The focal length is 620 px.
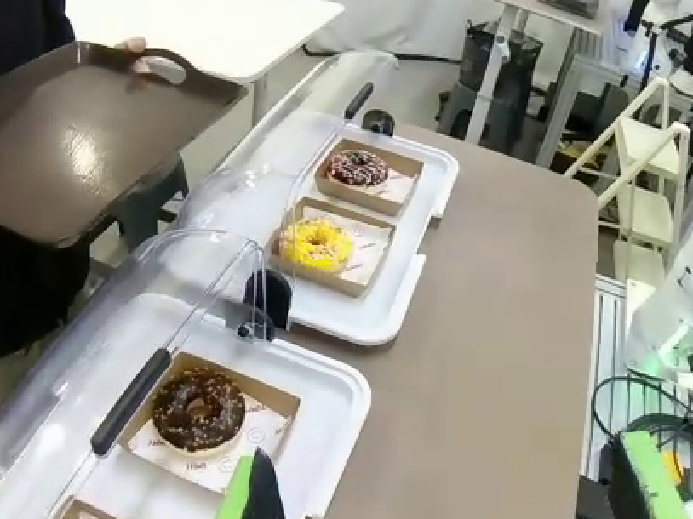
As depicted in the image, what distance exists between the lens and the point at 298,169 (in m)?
0.661

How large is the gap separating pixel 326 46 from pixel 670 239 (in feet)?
6.884

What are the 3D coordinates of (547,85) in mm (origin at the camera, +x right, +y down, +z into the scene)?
(1012, -891, 2948)

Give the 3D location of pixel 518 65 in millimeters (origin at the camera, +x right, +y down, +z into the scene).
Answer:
(687, -790, 2352)

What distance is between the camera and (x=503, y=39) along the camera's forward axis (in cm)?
204.7

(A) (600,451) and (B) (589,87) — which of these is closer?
(A) (600,451)

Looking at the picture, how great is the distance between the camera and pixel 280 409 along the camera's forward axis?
2.028ft

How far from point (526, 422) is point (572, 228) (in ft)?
1.331

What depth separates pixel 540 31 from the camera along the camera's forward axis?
8.977ft

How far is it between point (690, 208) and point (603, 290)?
1343 mm

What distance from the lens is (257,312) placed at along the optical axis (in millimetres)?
645

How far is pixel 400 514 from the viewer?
0.564 metres

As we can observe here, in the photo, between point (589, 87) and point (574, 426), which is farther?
point (589, 87)

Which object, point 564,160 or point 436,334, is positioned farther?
point 564,160

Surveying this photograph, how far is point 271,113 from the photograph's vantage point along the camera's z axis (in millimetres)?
784

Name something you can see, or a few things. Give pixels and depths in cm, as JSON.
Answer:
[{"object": "chocolate donut", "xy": [198, 405], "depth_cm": 59.1}]

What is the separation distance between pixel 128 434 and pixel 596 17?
2.061m

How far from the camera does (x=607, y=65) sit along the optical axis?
6.521 feet
